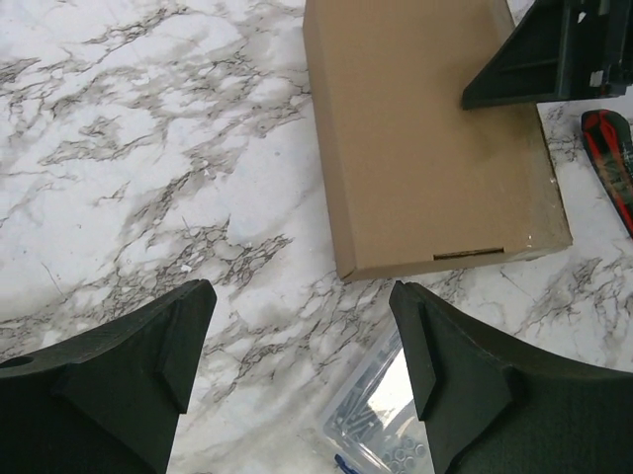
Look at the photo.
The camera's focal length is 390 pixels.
**depth of the spot at (x=283, y=240)**
approx. 339 mm

**depth of the spot at (x=385, y=367)**
approx. 318 mm

**depth of the spot at (x=321, y=446)**
approx. 306 mm

**depth of the spot at (x=525, y=111)**
approx. 333 mm

**depth of the spot at (x=378, y=345)**
approx. 326 mm

**depth of the spot at (x=221, y=347)**
approx. 312 mm

**What depth would a depth sensor at the camera report for the spot at (x=81, y=202)?**
approx. 321 mm

